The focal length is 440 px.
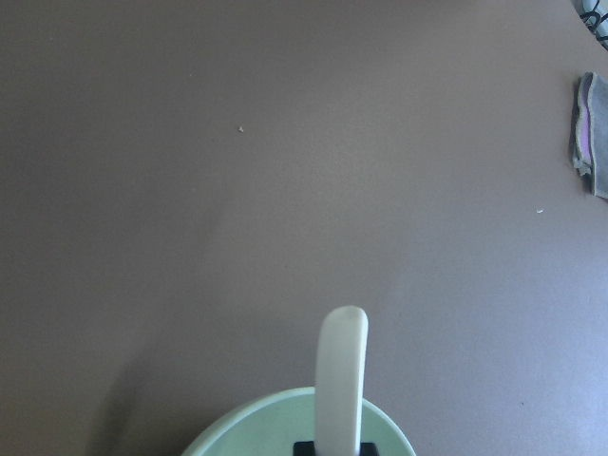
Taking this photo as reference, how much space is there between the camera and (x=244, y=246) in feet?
0.830

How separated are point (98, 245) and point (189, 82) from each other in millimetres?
108

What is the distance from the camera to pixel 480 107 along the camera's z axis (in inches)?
15.12

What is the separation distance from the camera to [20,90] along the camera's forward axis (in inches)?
8.43

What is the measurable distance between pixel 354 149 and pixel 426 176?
0.065 meters

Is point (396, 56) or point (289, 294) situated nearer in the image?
point (289, 294)

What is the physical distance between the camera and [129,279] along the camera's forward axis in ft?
0.721

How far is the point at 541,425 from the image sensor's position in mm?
337

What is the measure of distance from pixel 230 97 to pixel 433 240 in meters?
0.174

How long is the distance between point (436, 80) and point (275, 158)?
0.174 meters

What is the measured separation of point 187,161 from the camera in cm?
24.7

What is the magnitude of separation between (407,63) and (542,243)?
0.196 meters

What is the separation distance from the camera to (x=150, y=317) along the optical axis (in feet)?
0.724

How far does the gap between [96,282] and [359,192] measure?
0.562 feet

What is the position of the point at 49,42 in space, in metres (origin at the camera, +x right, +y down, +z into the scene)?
(-0.130, -0.097, 0.225)

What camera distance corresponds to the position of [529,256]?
1.226 ft

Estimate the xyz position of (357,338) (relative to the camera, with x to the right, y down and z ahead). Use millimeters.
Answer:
(18, 36, 148)

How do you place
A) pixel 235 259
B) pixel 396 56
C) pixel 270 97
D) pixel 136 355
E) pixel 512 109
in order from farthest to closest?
1. pixel 512 109
2. pixel 396 56
3. pixel 270 97
4. pixel 235 259
5. pixel 136 355

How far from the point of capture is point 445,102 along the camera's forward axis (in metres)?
0.363

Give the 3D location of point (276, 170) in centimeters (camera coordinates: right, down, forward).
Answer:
(-1.7, -3.7, 27.3)

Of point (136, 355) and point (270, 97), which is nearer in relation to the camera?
point (136, 355)

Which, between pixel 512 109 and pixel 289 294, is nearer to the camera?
pixel 289 294

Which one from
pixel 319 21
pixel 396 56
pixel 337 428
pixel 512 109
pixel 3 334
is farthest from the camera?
pixel 512 109
